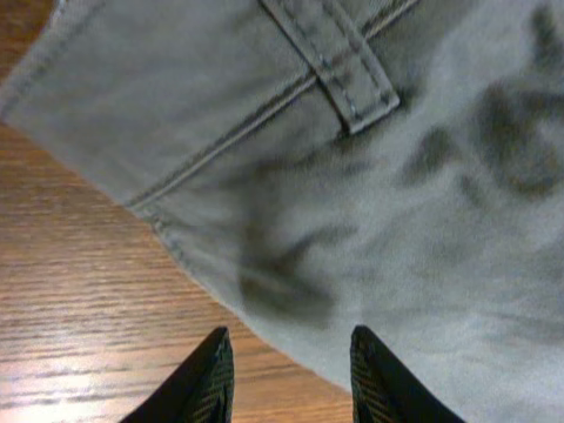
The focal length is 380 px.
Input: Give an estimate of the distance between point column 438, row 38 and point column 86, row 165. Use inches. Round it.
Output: 4 inches
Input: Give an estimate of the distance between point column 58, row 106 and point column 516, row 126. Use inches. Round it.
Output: 6 inches
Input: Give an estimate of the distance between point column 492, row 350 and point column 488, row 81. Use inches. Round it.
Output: 4 inches
